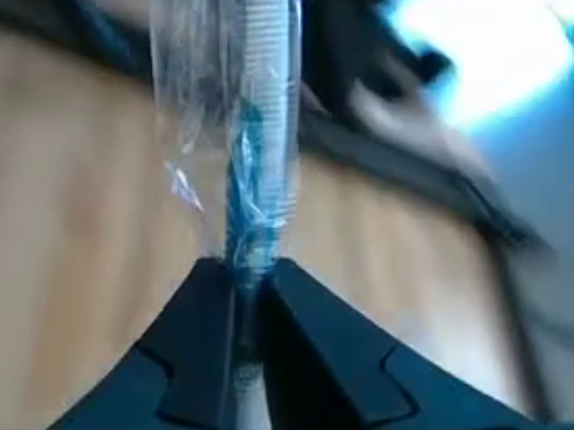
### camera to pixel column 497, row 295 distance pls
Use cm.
76.1 cm

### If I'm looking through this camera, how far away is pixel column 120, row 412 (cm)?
6.0 cm

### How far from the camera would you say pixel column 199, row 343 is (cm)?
7.5 cm

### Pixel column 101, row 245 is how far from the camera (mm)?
504 mm

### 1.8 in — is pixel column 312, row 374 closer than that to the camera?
no

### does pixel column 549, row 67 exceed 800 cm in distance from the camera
no

